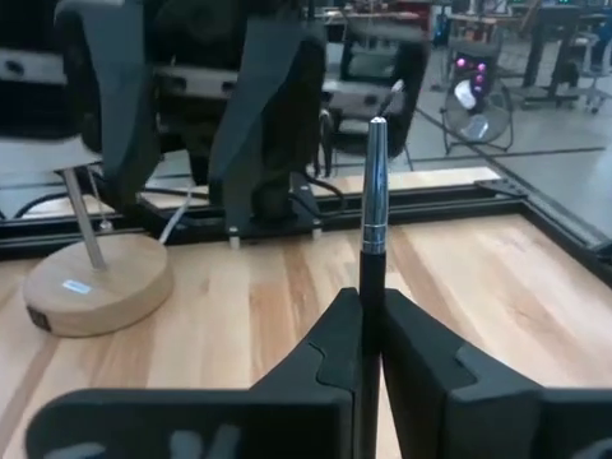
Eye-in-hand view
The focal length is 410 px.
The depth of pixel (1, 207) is 54.7 centimeters.
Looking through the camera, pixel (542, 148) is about 320.2 centimeters away.
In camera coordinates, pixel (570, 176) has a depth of 275.4 centimeters.
